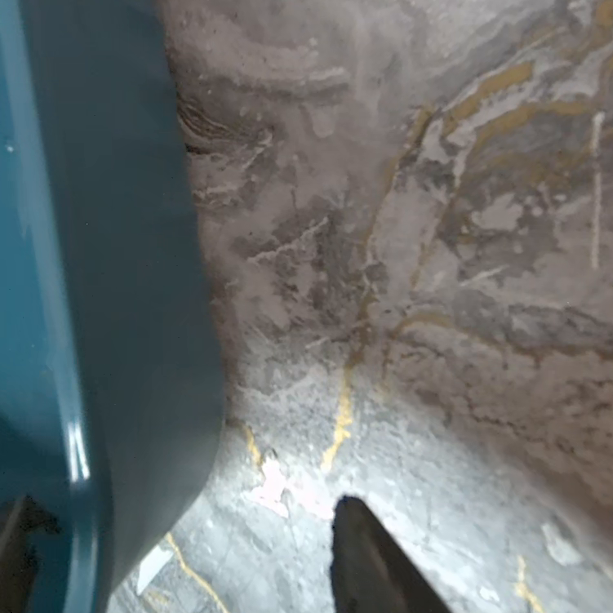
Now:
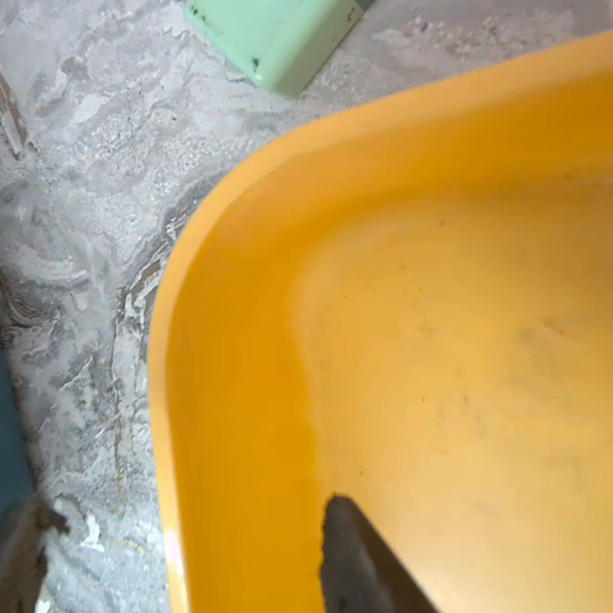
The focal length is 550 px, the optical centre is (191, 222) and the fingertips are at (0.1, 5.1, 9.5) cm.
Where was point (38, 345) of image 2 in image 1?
[219, 184]
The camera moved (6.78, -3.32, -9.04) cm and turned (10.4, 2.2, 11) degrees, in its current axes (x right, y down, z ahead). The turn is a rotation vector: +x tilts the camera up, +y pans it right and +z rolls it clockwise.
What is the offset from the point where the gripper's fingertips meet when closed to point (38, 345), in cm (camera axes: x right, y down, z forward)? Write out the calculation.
Same point in image 1: (219, 184)
Lens distortion: small
With the camera's turn undone = (219, 184) rotated by (-10.4, -2.2, -11) degrees = (200, 281)
Parallax in x = 200 - 38 = 162 px
Pixels from centre = 200 - 191 = 9 px
Depth = (focal length * move right - pixels from centre * move ahead) / parallax = (550 * 6.78 - 9 * (-9.04)) / 162 = (3729 - (-81.36)) / 162 = 3810.36 / 162 = 23.5 cm
Right of the camera ≈ -6.5 cm
Down from the camera ≈ 4.9 cm
Offset = (right, down, depth) - fingertips = (-6.5, 4.9, 23.5) - (0.1, 5.1, 9.5) = (-6.6, -0.2, 14.0) cm
Between the fingers? no
